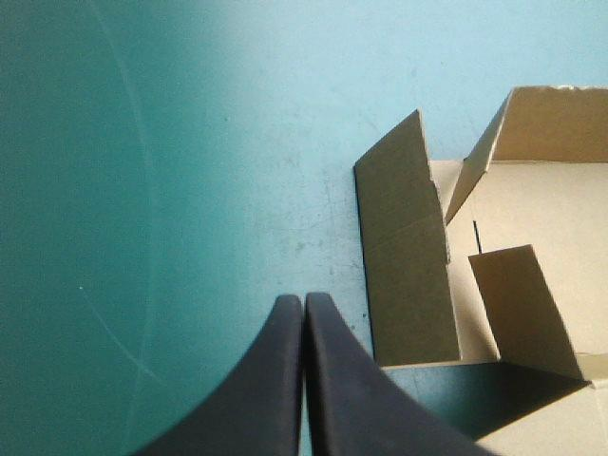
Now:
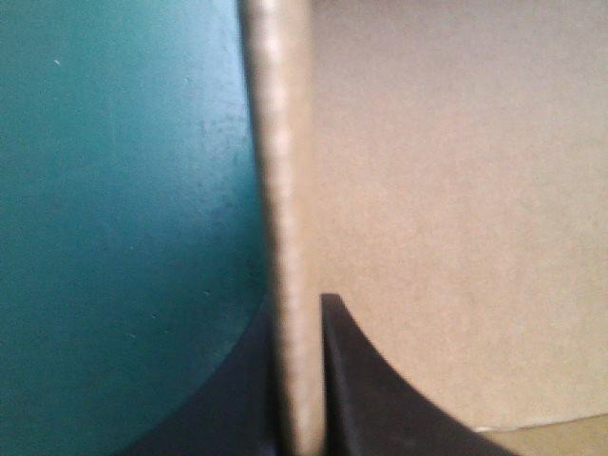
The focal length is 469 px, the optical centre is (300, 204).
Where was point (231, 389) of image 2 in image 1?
on the gripper
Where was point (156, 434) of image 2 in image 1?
on the gripper
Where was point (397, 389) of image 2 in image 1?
on the gripper
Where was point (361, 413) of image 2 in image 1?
on the gripper
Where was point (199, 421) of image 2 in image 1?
on the gripper
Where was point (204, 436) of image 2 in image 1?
on the gripper
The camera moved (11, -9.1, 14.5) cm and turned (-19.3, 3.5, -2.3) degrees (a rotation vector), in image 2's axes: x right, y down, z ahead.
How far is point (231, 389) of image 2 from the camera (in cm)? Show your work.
Same point in image 1: it moves with the camera, so can't triangulate
Depth ≈ 7.5 cm
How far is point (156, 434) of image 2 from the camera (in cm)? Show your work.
Same point in image 1: it moves with the camera, so can't triangulate
Depth ≈ 6.3 cm
